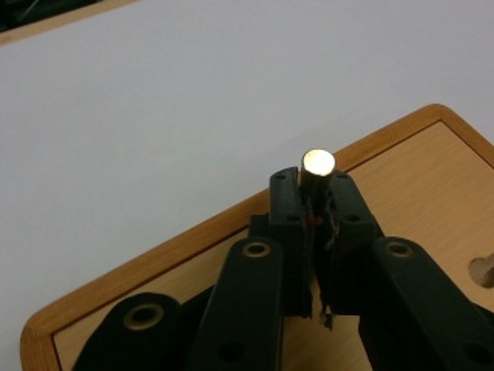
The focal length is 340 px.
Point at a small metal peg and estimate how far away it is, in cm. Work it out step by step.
Position in the image: (317, 170)
Edge pixels: (312, 204), (320, 150)
Apparent span = √((320 − 312)² + (204 − 150)²) = 55 px
Physical span ≈ 1.4 cm
Distance = focal length × physical span / apparent span = 340 × 1.4 / 55 = 8.7 cm
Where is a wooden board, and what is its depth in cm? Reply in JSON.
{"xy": [443, 192], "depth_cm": 15.1}
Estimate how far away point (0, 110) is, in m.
0.190
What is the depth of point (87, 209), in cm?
15.1
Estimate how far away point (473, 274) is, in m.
0.124
